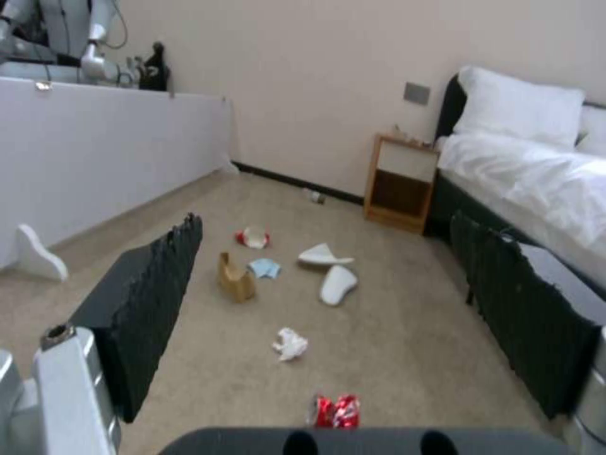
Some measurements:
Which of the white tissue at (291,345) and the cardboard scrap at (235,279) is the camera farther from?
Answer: The cardboard scrap.
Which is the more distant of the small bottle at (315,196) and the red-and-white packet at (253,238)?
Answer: The small bottle.
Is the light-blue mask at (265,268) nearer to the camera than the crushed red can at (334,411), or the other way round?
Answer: The crushed red can.
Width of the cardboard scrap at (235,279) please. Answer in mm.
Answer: 104 mm.
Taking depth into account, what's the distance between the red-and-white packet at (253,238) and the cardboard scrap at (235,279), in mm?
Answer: 326 mm.
